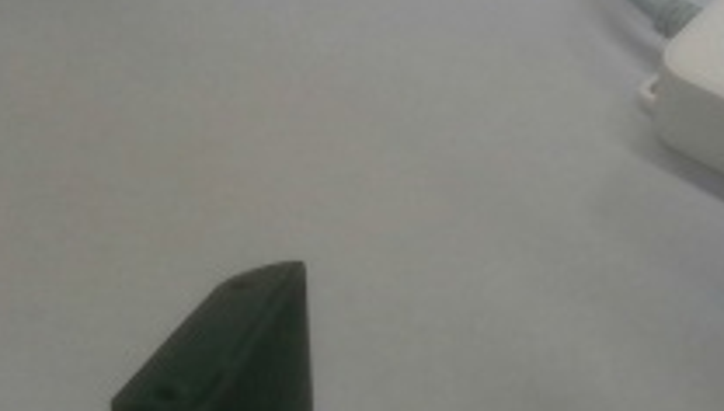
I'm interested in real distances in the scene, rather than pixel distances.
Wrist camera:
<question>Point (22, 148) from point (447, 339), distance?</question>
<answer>16.5cm</answer>
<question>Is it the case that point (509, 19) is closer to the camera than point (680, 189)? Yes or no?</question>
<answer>No</answer>
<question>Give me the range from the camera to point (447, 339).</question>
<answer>19.1cm</answer>
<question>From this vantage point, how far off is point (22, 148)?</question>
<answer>27.2cm</answer>
